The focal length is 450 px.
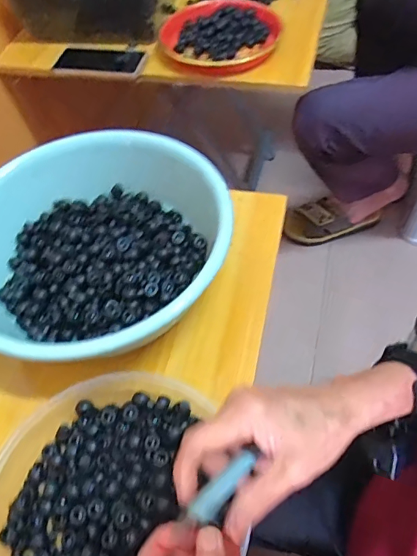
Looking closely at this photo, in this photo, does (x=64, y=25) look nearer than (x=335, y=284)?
Yes

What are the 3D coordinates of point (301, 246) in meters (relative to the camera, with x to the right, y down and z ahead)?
(0.253, -0.083, 1.208)

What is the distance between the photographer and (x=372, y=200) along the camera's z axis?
1.14m

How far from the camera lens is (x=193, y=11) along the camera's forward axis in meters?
0.90

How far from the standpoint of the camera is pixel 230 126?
1337 mm

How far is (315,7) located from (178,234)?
76.2 cm

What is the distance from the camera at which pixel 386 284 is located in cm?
118.8

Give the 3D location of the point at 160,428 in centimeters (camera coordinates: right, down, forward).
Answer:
(-4.7, 14.7, 43.3)

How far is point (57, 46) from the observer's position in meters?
0.89

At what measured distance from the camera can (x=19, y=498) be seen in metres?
0.40

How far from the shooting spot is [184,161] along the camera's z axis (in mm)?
543

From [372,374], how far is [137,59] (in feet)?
2.46

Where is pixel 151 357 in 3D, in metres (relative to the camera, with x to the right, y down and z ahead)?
(-0.073, 0.103, 0.578)

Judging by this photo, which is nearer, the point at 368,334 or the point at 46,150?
the point at 46,150

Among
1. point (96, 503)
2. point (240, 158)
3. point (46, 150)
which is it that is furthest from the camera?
point (240, 158)

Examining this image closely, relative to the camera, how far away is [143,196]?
23.61 inches

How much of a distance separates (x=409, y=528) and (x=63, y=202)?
1.707 ft

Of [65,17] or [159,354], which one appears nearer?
[159,354]

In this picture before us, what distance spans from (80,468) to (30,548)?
0.07 m

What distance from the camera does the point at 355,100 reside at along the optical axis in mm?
873

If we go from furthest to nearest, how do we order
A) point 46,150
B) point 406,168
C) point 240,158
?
point 240,158, point 406,168, point 46,150

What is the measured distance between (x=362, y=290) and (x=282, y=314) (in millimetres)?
228

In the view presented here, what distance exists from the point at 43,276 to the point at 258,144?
104.0 cm
